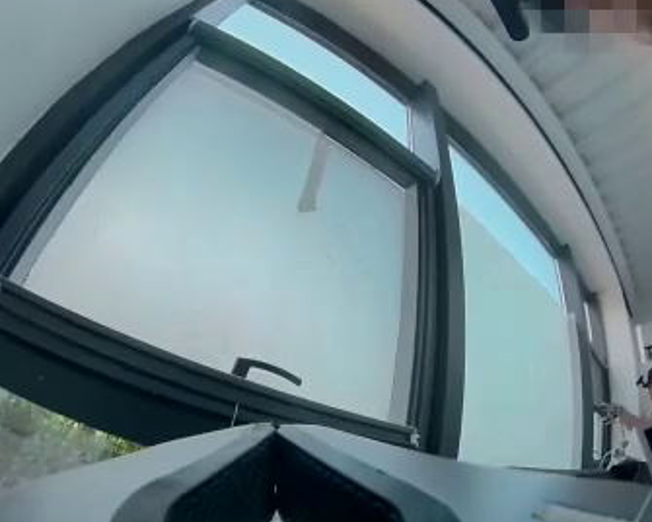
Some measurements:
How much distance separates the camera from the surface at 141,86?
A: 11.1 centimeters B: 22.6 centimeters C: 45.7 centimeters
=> C
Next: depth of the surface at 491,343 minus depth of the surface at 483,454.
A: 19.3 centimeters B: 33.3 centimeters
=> A
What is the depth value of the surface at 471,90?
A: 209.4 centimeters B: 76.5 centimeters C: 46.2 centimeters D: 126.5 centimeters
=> D
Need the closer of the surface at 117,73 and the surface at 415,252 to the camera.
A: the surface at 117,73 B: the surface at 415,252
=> A
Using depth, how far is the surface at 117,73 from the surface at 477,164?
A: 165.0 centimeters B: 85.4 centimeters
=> A
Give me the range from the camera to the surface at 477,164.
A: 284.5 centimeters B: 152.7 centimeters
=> B
